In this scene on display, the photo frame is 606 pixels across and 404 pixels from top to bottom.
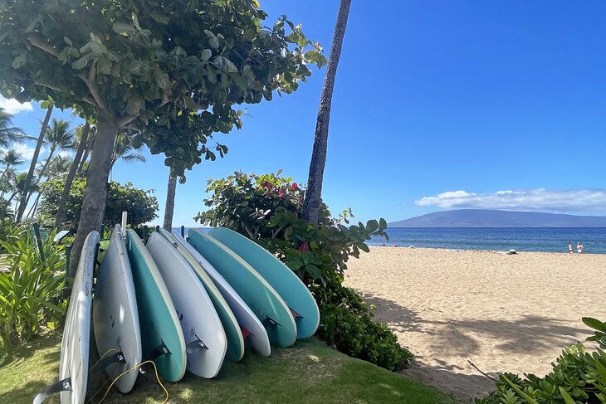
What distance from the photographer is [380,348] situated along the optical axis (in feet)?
11.5

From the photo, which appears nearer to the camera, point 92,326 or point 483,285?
point 92,326

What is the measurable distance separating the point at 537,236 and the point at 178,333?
78.3m

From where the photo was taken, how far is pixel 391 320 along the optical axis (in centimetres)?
610

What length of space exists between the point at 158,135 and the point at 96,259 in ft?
6.01

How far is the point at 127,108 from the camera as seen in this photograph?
3.49 m

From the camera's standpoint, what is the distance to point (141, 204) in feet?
42.0

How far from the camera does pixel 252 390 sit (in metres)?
2.17

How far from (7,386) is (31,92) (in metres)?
3.08

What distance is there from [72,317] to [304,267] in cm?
231

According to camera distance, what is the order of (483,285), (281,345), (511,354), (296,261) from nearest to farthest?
(281,345) < (296,261) < (511,354) < (483,285)

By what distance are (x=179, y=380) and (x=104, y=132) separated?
3.27 m

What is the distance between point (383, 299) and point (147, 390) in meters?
6.63

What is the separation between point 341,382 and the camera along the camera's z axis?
226 centimetres

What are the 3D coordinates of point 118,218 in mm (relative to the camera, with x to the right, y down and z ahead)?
(-6569, 590, 12023)

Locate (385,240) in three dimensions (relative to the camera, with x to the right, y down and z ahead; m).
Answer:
(0.97, 0.45, 3.96)

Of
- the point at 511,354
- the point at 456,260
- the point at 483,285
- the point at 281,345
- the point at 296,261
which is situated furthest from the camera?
the point at 456,260

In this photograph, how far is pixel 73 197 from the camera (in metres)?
11.5

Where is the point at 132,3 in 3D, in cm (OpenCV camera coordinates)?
(-153, -178, 304)

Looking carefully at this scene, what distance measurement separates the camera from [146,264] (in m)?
2.71

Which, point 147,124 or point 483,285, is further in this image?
point 483,285

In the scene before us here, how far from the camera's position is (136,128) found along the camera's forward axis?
4.59 meters
